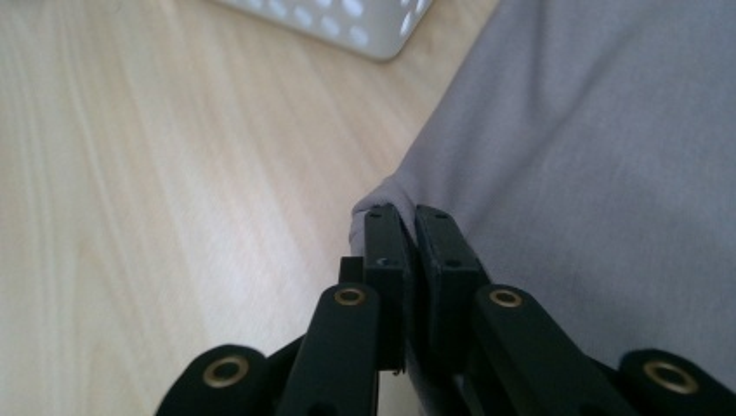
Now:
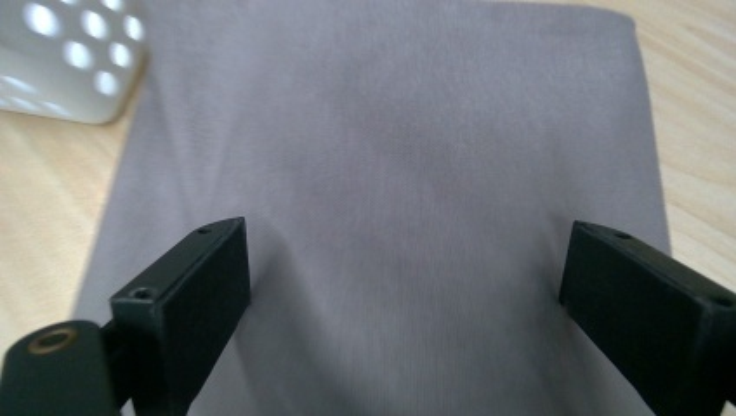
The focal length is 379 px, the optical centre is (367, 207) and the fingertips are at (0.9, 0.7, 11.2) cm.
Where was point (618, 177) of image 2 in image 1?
out of view
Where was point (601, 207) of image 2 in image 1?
out of view
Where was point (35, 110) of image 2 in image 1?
[335, 34]
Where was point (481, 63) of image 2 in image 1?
out of view
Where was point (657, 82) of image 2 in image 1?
out of view
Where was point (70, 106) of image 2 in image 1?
[374, 34]
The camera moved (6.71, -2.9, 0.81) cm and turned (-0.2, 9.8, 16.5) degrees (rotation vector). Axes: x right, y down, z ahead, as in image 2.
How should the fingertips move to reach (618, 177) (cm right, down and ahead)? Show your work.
Same point in image 1: out of view, so can't triangulate
Depth by eye ~ 14.4 cm
Right of the camera ~ 9.7 cm
Down from the camera ~ -1.2 cm
Offset = (right, down, depth) - fingertips = (9.7, -1.2, 14.4) - (0.9, 0.7, 11.2) = (8.8, -1.9, 3.2) cm
Would the fingertips close on that exact spot? no
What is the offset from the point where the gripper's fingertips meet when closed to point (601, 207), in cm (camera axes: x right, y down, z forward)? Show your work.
Same point in image 1: out of view, so can't triangulate
Depth by eye ~ 12.8 cm
Right of the camera = (x - centre x) * depth / focal length = (601 - 367) * 12.8 / 379 = 7.9 cm
Down from the camera = (y - centre y) * depth / focal length = (207 - 207) * 12.8 / 379 = 0.0 cm
Offset = (right, down, depth) - fingertips = (7.9, 0.0, 12.8) - (0.9, 0.7, 11.2) = (7.0, -0.7, 1.6) cm
Would the fingertips close on that exact spot? no
